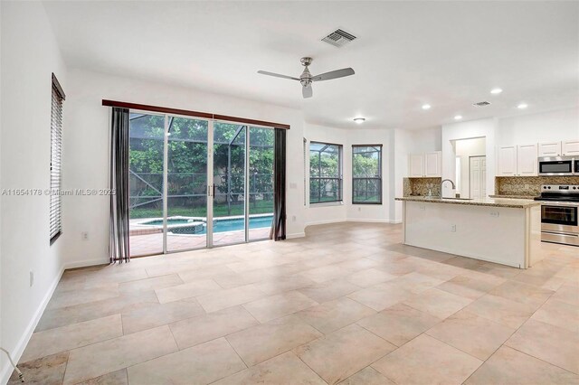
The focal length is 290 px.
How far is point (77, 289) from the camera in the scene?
3365 mm

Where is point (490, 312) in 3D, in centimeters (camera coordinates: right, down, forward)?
(194, 116, 279)

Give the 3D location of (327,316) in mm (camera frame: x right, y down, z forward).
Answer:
(358, 1160, 2697)

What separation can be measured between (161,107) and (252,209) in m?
2.53

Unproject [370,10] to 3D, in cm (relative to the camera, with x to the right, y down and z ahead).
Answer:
(77, -173, 274)

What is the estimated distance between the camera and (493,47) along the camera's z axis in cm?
348

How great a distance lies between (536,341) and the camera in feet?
7.49

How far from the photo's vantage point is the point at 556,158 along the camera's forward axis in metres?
6.15

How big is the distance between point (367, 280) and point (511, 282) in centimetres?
178

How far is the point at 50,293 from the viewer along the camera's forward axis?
3.14 metres

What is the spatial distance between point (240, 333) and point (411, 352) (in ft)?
4.37

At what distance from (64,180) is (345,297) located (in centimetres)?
418

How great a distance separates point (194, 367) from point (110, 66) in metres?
4.12

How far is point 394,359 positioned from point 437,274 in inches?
89.3

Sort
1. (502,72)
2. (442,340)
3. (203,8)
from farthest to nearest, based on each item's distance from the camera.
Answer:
1. (502,72)
2. (203,8)
3. (442,340)

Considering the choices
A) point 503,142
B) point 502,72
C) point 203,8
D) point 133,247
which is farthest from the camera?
point 503,142

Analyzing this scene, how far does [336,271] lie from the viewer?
13.3 feet

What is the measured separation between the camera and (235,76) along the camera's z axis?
4441mm

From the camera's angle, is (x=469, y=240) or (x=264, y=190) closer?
(x=469, y=240)

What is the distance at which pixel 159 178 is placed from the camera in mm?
4961

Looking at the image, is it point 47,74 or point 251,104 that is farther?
point 251,104

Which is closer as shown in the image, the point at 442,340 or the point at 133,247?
the point at 442,340

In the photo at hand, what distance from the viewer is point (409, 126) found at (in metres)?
8.42
